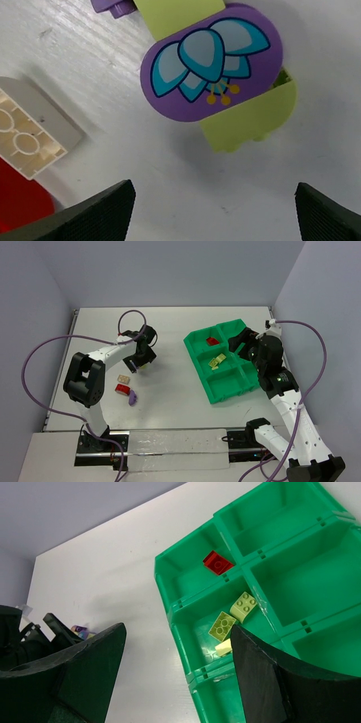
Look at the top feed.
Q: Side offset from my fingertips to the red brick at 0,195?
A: 116 mm to the left.
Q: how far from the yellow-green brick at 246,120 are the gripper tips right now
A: 36 mm.
